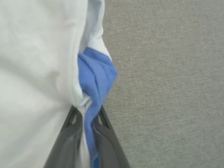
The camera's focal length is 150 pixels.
- From the camera, how far is the surface at x=162, y=133? [cm]
- 15.6 centimeters
- From the camera, how far is the surface at x=160, y=150? [cm]
- 15.1 centimeters
- From the camera, how far is the surface at x=128, y=126? [cm]
- 15.0 centimeters
- From the camera, how far is the surface at x=127, y=38? [cm]
- 18.0 centimeters
- From the camera, how far is the surface at x=189, y=87? [cm]
- 17.6 centimeters
- From the camera, how far is the surface at x=124, y=54? [cm]
- 17.2 centimeters
- Estimate how far from the lens the surface at x=212, y=78 is. [cm]
- 18.4 centimeters
